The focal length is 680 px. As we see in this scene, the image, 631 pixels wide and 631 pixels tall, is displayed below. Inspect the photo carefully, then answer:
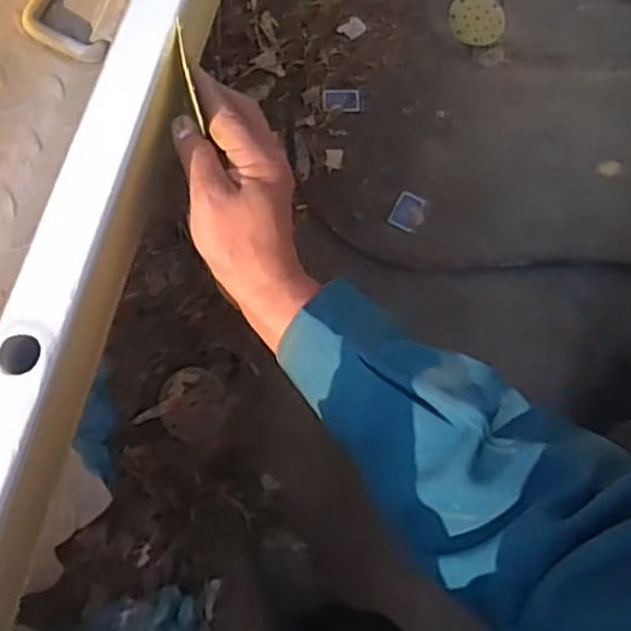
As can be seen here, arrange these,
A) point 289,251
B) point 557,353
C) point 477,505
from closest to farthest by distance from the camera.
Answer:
1. point 477,505
2. point 289,251
3. point 557,353

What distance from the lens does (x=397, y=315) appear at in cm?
151.9

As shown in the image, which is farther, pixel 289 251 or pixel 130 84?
pixel 289 251

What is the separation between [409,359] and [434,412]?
0.03 metres

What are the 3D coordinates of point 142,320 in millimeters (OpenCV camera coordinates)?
(-384, 1, 1478)

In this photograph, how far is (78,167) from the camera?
0.40 meters

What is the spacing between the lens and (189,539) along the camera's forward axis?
4.561ft

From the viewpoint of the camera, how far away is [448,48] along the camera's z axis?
168.6 cm

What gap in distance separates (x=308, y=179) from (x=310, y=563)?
76.9cm

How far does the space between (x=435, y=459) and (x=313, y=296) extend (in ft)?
0.40

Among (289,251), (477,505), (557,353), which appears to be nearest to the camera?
(477,505)

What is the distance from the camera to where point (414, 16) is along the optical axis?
1700mm

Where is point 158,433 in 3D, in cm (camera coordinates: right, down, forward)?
(-32.5, 22.2, 141.6)

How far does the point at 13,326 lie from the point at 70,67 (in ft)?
0.69

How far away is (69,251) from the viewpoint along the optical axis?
38.5 centimetres

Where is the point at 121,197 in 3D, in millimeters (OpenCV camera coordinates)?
(-124, -76, 412)

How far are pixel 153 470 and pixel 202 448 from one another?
0.345 ft

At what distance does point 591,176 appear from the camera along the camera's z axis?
164.5 centimetres

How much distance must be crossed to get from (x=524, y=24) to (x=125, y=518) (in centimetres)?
146.9

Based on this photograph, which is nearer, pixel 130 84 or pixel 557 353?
pixel 130 84

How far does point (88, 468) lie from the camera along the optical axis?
1.38 meters

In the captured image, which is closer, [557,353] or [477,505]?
[477,505]

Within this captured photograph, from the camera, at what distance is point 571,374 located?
5.059ft
